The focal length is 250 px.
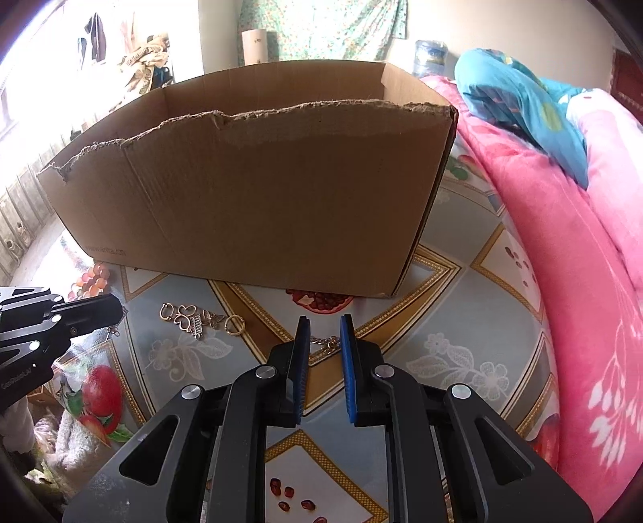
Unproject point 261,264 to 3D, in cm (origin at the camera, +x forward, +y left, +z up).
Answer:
(13.9, 3.9, 0.0)

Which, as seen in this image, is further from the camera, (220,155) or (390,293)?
(390,293)

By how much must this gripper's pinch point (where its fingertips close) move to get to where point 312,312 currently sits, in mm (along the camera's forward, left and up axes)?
(21, 11, 7)

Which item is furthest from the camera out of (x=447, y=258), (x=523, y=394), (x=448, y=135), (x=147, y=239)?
(x=447, y=258)

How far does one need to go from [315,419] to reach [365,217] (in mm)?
103

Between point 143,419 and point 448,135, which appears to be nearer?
point 448,135

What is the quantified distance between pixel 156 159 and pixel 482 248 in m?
0.21

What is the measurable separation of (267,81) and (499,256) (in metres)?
0.29

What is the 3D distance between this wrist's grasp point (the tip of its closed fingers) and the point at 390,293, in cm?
4.5

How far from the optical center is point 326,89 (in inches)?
8.83

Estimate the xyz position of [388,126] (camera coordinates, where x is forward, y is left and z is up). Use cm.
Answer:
(7.0, -1.9, 4.5)

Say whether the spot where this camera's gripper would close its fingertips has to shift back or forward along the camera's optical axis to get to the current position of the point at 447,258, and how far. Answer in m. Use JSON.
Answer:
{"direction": "forward", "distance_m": 0.033}

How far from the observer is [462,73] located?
12.82 inches

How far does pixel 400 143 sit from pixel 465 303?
111 mm

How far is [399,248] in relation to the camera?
11.6 centimetres

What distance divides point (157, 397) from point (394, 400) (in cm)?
13.6

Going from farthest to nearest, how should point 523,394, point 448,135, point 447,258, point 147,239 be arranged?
point 447,258
point 147,239
point 523,394
point 448,135

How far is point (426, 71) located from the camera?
1285 mm

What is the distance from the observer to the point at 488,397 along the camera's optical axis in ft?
0.32

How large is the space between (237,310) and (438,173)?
0.14 m

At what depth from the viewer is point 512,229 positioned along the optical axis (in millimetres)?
176

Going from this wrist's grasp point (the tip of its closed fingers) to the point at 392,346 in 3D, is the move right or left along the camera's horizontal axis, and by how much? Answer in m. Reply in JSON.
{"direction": "right", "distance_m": 0.035}

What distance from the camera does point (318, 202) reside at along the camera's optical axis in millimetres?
99

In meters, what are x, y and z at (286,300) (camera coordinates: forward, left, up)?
(0.154, 0.027, -0.023)

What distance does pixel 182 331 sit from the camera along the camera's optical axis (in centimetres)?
13.7

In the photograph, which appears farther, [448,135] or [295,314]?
[295,314]

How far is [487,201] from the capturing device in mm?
194
